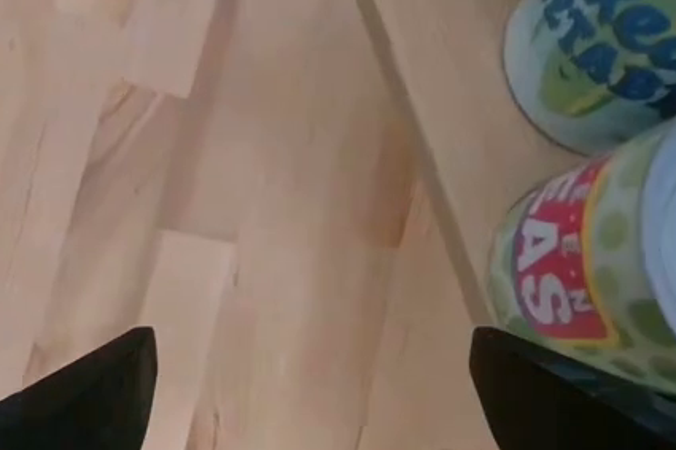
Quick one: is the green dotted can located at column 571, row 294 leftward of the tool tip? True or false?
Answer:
False.
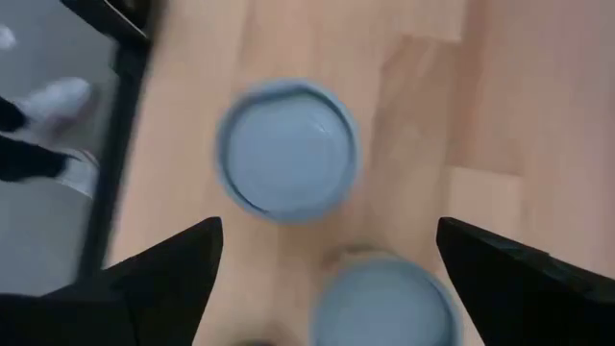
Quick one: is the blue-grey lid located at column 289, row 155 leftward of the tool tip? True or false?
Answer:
True.
